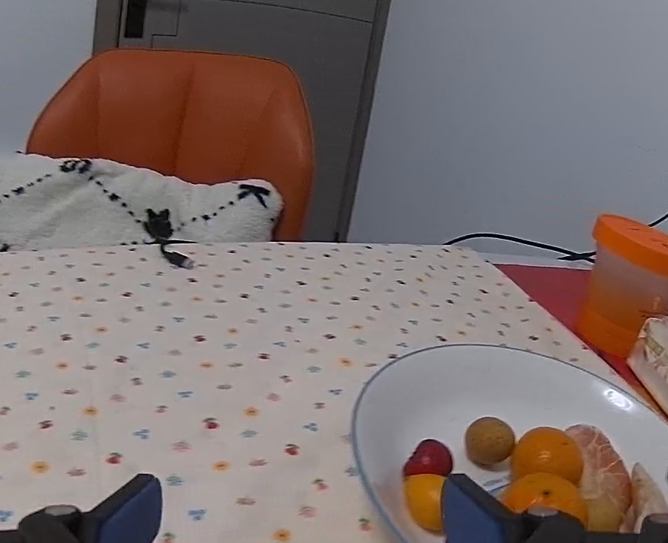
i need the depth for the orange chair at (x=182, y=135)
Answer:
about 88.5 cm
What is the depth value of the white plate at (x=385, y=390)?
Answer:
about 27.4 cm
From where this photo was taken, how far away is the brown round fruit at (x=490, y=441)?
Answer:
about 26.5 cm
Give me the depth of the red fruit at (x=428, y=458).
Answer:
about 24.2 cm
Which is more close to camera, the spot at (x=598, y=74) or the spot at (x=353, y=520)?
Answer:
the spot at (x=353, y=520)
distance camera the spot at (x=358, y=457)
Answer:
about 21.7 cm
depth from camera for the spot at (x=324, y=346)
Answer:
about 36.8 cm
